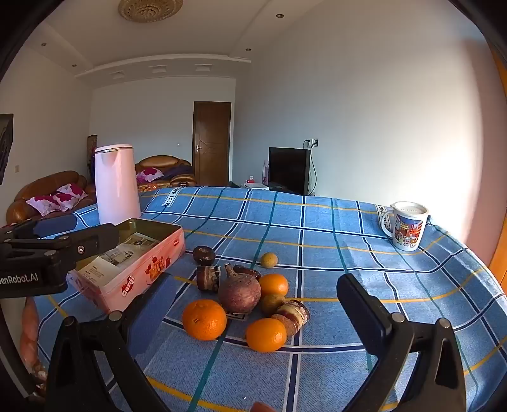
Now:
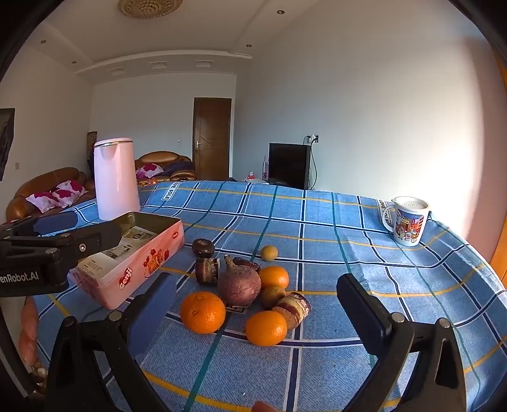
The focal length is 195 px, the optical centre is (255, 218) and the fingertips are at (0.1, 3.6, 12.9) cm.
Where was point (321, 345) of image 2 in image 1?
[319, 351]
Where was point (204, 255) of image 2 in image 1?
[205, 262]
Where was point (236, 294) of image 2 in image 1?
[237, 301]
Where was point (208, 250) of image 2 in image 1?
[209, 257]
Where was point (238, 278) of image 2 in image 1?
[238, 286]
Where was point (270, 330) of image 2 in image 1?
[270, 336]
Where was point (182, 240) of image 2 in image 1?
[183, 247]
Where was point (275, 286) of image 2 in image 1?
[274, 294]
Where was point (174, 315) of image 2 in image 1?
[176, 322]
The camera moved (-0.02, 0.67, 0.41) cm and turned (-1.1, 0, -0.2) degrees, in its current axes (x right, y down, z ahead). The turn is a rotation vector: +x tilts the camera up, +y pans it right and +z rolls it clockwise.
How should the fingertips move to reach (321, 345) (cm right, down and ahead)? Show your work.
In image 1: (319, 351)
Lens distortion: too large to triangulate
Estimated depth ≈ 15.5 cm
Right of the camera ≈ 6.5 cm
Down from the camera ≈ 12.6 cm
From the fingertips = (right, down, depth) − fingertips = (6.5, 12.6, 15.5) − (0.1, 3.6, 12.9) = (6.4, 9.0, 2.6) cm
Between the fingers? no
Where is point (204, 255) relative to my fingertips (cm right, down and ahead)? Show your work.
In image 1: (205, 262)
Lens distortion: small
Without the rotation = (205, 262) rotated by (1.1, 0, 0.2) degrees = (205, 258)
Parallax in y = 258 − 255 = 3 px, too small to triangulate
Estimated depth ≈ 29.5 cm
Right of the camera ≈ -8.0 cm
Down from the camera ≈ 5.8 cm
From the fingertips = (right, down, depth) − fingertips = (-8.0, 5.8, 29.5) − (0.1, 3.6, 12.9) = (-8.1, 2.2, 16.6) cm
Between the fingers? no
